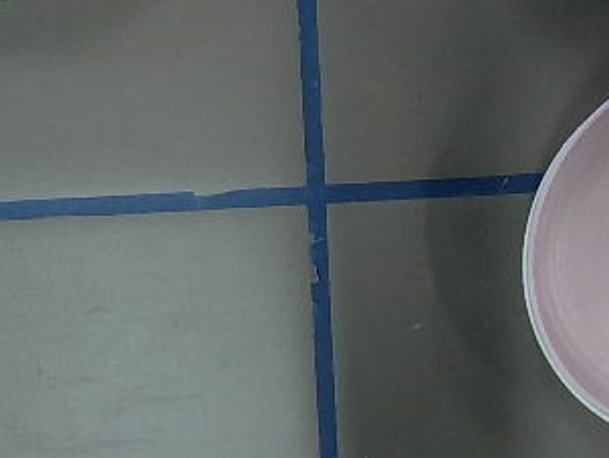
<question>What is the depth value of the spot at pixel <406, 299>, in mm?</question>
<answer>507 mm</answer>
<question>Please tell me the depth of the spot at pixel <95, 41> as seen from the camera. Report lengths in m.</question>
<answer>0.494 m</answer>
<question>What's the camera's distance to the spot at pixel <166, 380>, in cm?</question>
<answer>50.6 cm</answer>
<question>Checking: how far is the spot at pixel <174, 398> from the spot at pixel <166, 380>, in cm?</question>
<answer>1.1 cm</answer>
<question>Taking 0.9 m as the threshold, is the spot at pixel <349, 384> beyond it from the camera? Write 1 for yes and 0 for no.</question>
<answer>0</answer>
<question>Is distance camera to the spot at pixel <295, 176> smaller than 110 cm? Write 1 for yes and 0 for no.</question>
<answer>1</answer>
